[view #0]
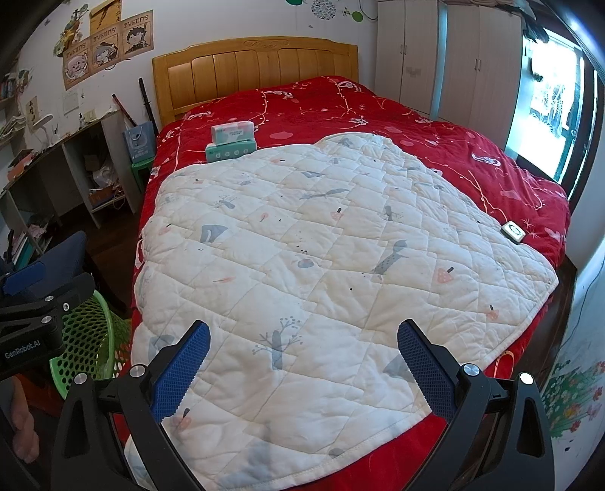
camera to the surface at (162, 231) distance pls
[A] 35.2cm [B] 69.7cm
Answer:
[A]
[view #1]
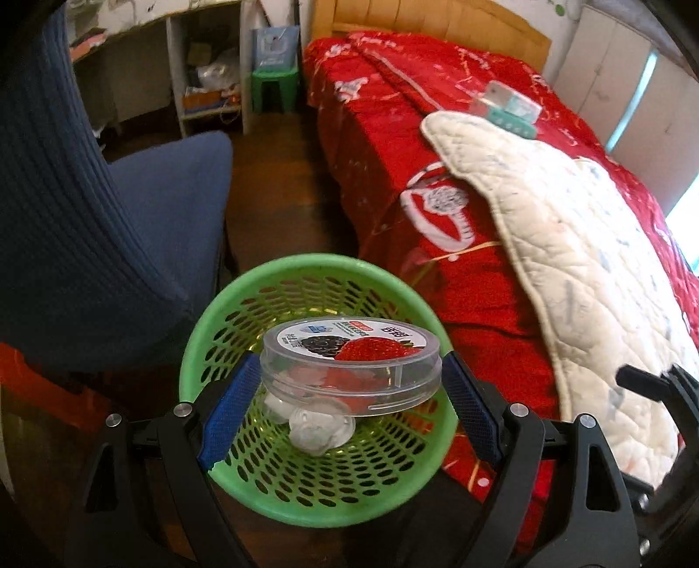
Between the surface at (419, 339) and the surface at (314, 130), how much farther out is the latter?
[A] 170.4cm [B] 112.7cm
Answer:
[B]
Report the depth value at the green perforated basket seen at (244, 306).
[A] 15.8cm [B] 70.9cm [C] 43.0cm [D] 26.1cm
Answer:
[D]
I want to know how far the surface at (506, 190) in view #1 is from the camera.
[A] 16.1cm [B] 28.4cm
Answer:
[B]
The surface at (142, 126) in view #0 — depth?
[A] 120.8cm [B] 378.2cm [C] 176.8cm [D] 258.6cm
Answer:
[A]
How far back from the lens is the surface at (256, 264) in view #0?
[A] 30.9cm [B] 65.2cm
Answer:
[A]
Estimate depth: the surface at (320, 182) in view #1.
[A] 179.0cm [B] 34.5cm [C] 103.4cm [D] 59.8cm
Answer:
[C]
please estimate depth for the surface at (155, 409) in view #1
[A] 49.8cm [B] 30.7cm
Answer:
[A]
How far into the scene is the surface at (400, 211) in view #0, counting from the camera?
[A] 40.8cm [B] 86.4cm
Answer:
[A]
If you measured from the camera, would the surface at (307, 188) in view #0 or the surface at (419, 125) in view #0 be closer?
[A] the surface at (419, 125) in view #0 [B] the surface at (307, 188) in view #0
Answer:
[B]
